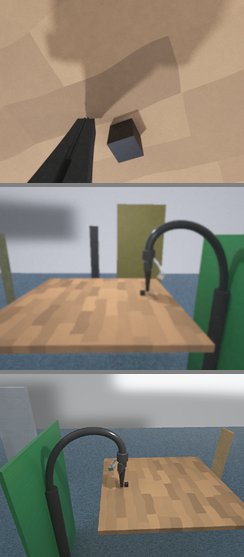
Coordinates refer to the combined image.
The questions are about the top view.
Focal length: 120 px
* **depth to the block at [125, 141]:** 10.8 cm.
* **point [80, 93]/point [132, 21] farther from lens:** Point [80, 93].
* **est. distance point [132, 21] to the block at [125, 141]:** 10.2 cm.
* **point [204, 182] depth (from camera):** 16.9 cm.
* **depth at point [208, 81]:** 11.2 cm.
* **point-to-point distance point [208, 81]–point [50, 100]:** 15.7 cm.
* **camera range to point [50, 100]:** 12.4 cm.
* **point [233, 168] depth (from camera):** 15.7 cm.
